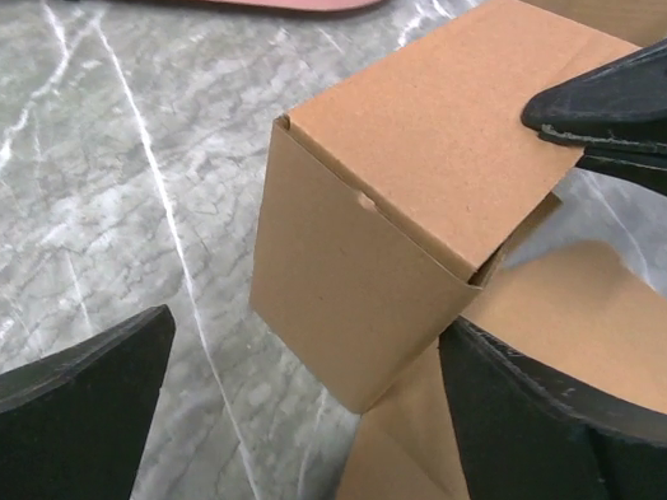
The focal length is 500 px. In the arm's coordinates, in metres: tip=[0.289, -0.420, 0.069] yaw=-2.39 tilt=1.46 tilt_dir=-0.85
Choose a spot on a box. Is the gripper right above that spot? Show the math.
Box: at (407, 172)
Spot straight below the gripper: (279, 379)
Error right in the image: about 0.014 m
Error up in the image: about 0.015 m
Image right, in the arm's axes = (cos(yaw), sin(yaw)) = (cos(-2.39), sin(-2.39)) = (-0.731, -0.683)
Image up, in the arm's axes = (-sin(yaw), cos(yaw)) = (0.683, -0.731)
Move = error right * image right + error up * image up = 0.014 * (-0.731, -0.683) + 0.015 * (0.683, -0.731) = (0.000, -0.021) m
Target = tip + move = (0.289, -0.420) + (0.000, -0.021) = (0.289, -0.441) m
Length of the move = sqrt(0.000^2 + (-0.021)^2) = 0.021 m
Lined up (within 0.02 m)? 0.021 >= 0.02, so no
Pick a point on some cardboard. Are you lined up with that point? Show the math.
Cardboard: at (402, 490)
Spot straight below the gripper: (279, 379)
Error right in the image: about 0.046 m
Error up in the image: about -0.037 m
Image right, in the arm's axes = (cos(yaw), sin(yaw)) = (cos(-2.39), sin(-2.39)) = (-0.731, -0.683)
Image up, in the arm's axes = (-sin(yaw), cos(yaw)) = (0.683, -0.731)
Move = error right * image right + error up * image up = 0.046 * (-0.731, -0.683) + (-0.037) * (0.683, -0.731) = (-0.059, -0.004) m
Target = tip + move = (0.289, -0.420) + (-0.059, -0.004) = (0.230, -0.424) m
Length of the move = sqrt((-0.059)^2 + (-0.004)^2) = 0.059 m
Lined up (within 0.02 m)? 0.059 >= 0.02, so no
